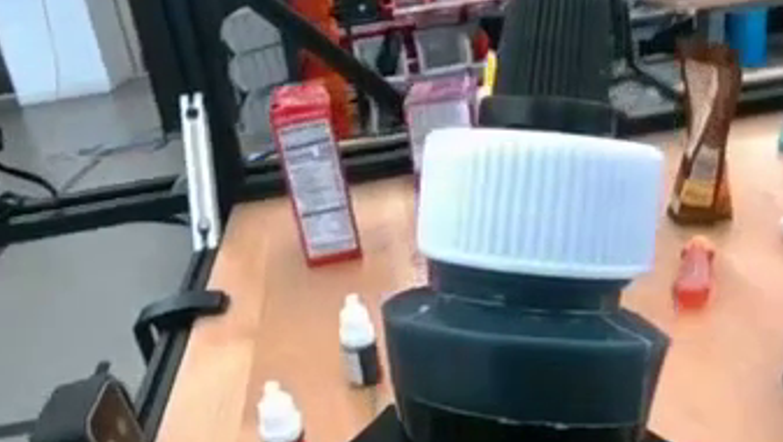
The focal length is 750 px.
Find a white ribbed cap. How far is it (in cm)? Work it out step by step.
Position in the image: (540, 198)
Edge pixels: (422, 192), (658, 215)
Size in the image = √((658 − 422)² + (215 − 192)²) = 237 px
Actual size ≈ 2.5 cm
Distance = focal length × actual size ÷ size in the image = 750 × 2.5 ÷ 237 = 7.9 cm
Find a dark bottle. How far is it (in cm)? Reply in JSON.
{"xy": [523, 361], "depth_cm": 7.3}
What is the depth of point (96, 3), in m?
5.01
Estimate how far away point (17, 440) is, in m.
2.01
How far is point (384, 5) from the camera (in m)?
2.43
